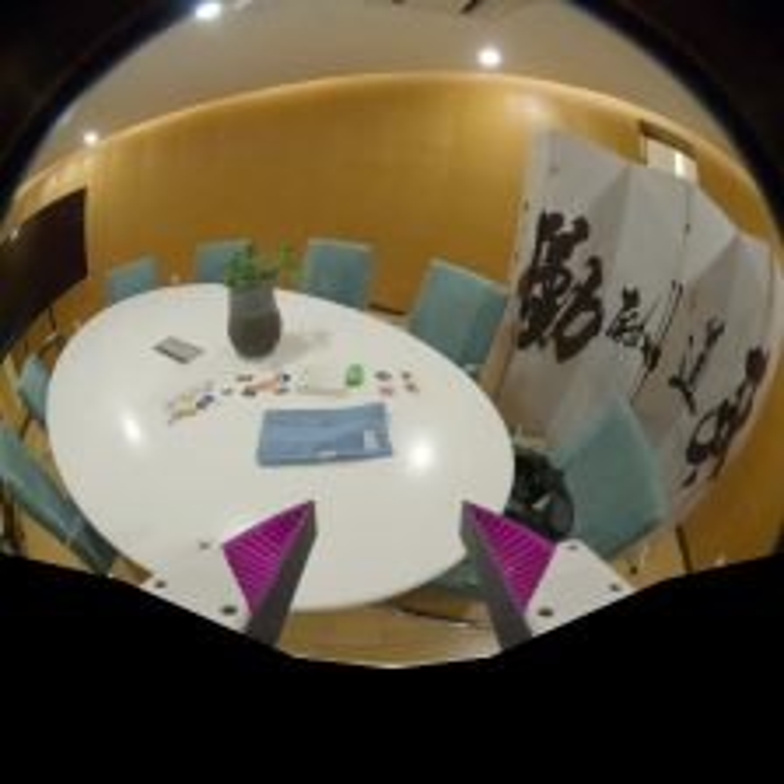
Prompt: What is the longest measurement of the folded blue towel? Measure in centimetres.
Response: 32.8 cm

Prompt: Depth comparison between the small dark pot and the folded blue towel: which is farther?
Response: the small dark pot

Prompt: Tell which is farther away: the white folding screen or the round white table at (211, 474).
Response: the white folding screen

